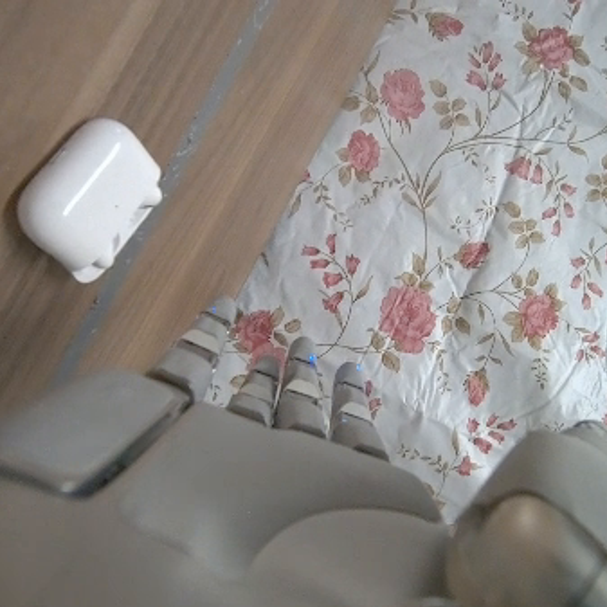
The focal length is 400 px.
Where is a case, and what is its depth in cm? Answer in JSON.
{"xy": [87, 199], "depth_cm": 16.4}
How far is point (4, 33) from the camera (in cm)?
12.4
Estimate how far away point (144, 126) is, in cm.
20.2
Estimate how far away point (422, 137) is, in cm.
53.8
